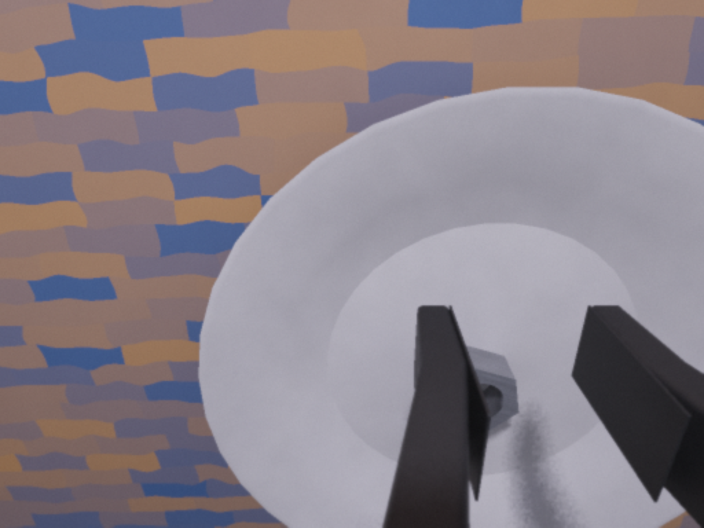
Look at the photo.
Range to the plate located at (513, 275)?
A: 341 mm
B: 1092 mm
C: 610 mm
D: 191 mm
D
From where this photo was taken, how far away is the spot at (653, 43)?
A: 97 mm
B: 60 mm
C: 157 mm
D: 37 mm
C
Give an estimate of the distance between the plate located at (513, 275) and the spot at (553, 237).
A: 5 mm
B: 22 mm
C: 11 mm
B
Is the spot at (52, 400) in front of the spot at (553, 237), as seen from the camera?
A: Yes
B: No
B
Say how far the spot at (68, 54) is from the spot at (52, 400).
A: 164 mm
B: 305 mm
A
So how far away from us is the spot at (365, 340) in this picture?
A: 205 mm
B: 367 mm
A
